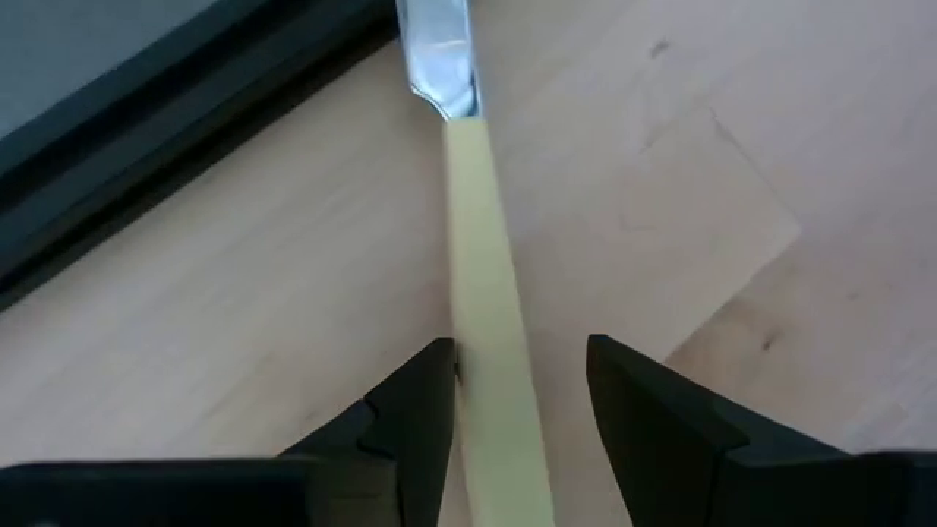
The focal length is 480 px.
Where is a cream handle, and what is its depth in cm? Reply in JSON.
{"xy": [491, 294], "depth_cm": 11.3}
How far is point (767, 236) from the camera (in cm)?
13.2
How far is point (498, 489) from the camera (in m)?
0.109
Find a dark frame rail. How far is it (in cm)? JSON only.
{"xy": [163, 163], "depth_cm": 10.9}
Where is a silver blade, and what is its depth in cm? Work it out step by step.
Location: (441, 60)
Endpoints: (406, 61), (474, 53)
Size in pixels = sqrt((474 - 406)^2 + (61 - 53)^2) = 68 px
Physical size ≈ 1.7 cm
Depth = focal length * physical size / size in pixels = 480 * 1.7 / 68 = 12.0 cm
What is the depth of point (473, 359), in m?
0.111
